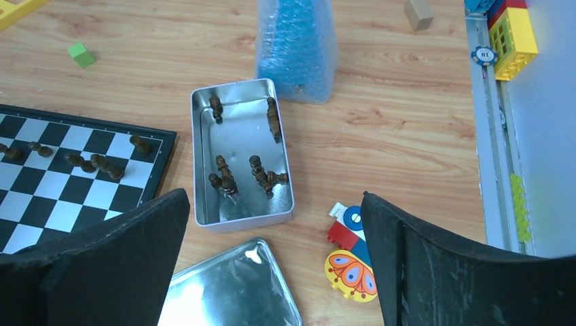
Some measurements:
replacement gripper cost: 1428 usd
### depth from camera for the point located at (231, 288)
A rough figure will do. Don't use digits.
Thirty-four centimetres

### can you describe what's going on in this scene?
a gripper's two dark fingers reach in over a wood-look table. there's a grey tray holding small brown pieces, a checkered board with more of them, and something wrapped in blue bubble wrap. colorful toy-like blocks and a butterfly-patterned piece sit on the right side.

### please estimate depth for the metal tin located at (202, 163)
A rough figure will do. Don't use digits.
Thirty-nine centimetres

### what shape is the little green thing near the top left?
a cube

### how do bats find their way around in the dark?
many bats use echolocation, making high-pitched calls and listening for the echoes.

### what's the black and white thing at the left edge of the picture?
a checkered board, like a chessboard

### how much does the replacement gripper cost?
1428 usd

